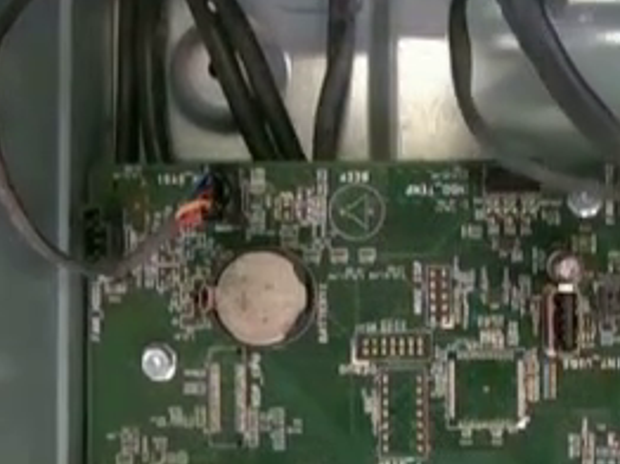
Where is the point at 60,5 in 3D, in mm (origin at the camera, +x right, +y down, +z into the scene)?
(-52, -48, 213)

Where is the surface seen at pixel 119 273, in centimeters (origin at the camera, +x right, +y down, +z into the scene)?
(-3.8, 0.9, 20.2)

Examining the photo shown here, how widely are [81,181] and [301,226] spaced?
0.05m

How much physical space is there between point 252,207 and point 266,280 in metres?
0.02

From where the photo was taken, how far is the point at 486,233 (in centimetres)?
20.4

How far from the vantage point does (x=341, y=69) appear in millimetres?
225

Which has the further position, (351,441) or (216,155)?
(216,155)

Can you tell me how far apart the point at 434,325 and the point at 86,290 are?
78 millimetres

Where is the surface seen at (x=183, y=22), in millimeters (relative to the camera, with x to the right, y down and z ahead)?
(-29, -50, 235)

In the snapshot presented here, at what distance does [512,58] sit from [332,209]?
5.6cm

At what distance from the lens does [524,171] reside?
0.20 meters

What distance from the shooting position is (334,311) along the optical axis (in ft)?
0.69

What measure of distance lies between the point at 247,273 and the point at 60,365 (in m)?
0.04

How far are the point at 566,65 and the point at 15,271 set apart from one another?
0.375 feet

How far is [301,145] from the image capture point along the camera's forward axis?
230 mm

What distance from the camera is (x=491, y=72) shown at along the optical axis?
0.22 meters

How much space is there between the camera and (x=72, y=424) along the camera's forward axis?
0.701 ft

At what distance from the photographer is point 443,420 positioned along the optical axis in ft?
0.67

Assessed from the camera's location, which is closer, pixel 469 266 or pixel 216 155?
pixel 469 266

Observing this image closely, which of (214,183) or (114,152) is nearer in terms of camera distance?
(214,183)

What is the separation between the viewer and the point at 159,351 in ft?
0.70
